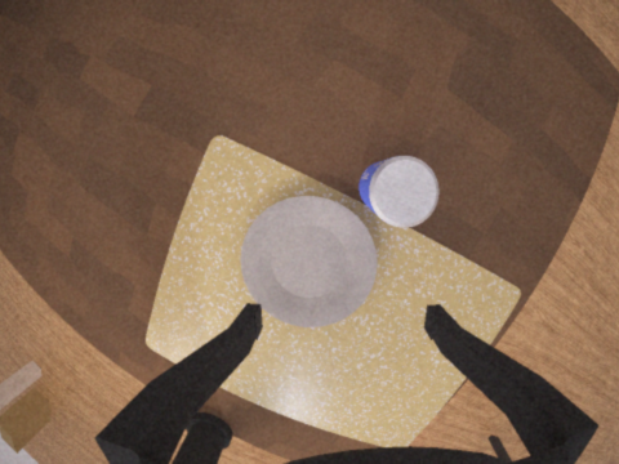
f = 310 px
**Need to know the nearer one: the can at x=400, y=190 or the spot at pixel x=595, y=154.**
can at x=400, y=190

**Estimate depth: the spot at pixel x=62, y=145. Answer in centimeters.**
41.2

**So how far away from us is the plate at x=308, y=261 in this picture (centimeters)?**
40.5

**The spot at pixel x=531, y=306 or the spot at pixel x=262, y=137: which one is farther away from the camera?**
spot at pixel x=531, y=306

**Work out whether the spot at pixel x=613, y=373 or the spot at pixel x=399, y=344 is the more distant one.**
spot at pixel x=613, y=373

